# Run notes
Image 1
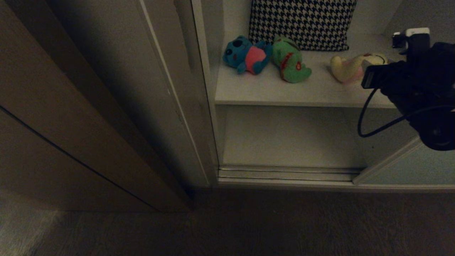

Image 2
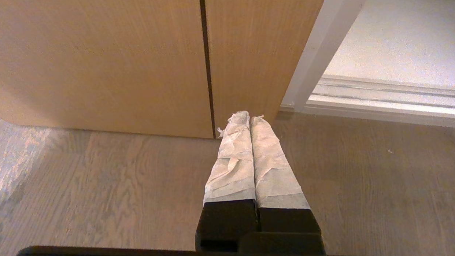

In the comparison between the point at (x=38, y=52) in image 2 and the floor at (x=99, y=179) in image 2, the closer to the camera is the point at (x=38, y=52) in image 2.
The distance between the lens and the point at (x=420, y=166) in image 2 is 741 millimetres.
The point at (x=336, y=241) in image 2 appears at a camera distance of 645 millimetres.
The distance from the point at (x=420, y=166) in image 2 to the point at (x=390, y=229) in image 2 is 232 millimetres.
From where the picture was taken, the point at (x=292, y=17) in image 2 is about 332 millimetres away.
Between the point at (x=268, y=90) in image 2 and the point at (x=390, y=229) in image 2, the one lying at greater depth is the point at (x=390, y=229) in image 2.
